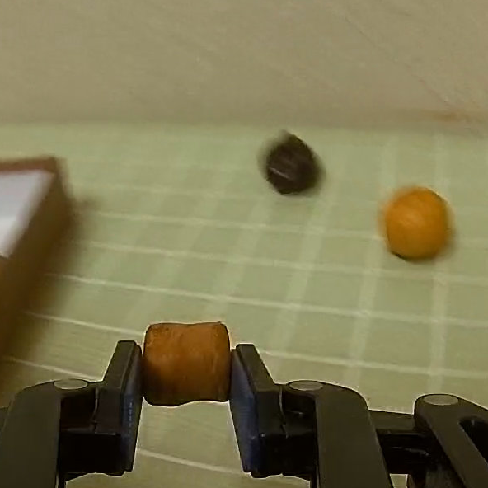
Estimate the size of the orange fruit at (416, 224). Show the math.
True size: about 3.9 cm
Endpoints: (412, 187), (420, 259)
Size in pixels = sqrt((420 - 412)^2 + (259 - 187)^2) = 72 px
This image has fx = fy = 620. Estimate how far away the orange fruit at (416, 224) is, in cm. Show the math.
Depth = focal length * true size / size in pixels = 620 * 3.9 / 72 = 33.6 cm
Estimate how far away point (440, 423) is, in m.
0.081
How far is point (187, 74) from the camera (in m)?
0.523
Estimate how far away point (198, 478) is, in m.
0.228
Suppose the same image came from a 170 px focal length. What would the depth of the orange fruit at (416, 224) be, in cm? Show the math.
Depth = focal length * true size / size in pixels = 170 * 3.9 / 72 = 9.2 cm
